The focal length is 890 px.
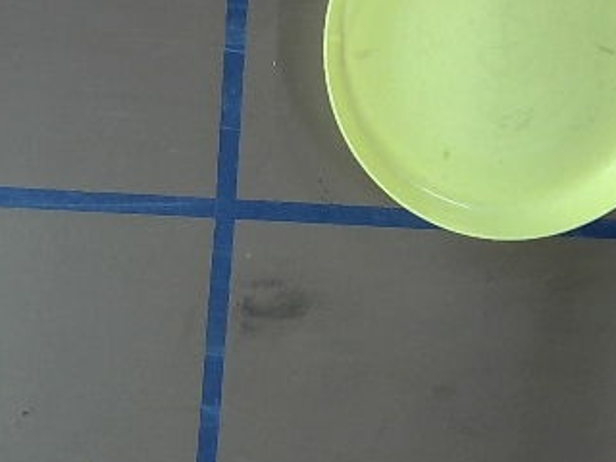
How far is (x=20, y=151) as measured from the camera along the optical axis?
1.356 feet

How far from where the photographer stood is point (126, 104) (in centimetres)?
41.6

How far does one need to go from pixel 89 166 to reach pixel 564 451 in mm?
287

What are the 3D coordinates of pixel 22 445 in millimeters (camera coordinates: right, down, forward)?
(-143, 108, 445)

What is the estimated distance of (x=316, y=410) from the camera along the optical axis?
0.463m

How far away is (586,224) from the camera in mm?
462

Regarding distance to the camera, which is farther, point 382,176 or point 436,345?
point 436,345

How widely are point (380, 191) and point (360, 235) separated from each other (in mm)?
24

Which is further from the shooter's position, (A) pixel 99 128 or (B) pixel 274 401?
(B) pixel 274 401

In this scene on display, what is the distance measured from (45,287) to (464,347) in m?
0.213

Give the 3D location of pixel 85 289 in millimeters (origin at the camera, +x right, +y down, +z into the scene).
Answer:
(-109, 29, 432)

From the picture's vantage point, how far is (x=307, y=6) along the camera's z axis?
418 mm

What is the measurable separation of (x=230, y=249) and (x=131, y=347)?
6.9 centimetres

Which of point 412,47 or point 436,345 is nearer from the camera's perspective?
point 412,47

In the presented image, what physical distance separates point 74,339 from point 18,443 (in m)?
0.061

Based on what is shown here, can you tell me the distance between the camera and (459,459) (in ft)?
1.574

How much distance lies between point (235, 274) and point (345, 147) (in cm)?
8.3

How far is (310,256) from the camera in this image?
1.460 ft

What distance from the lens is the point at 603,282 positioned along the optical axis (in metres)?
0.470

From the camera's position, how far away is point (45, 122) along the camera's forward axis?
1.352 feet

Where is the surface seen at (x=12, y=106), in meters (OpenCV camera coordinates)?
(-0.140, -0.058, 0.408)
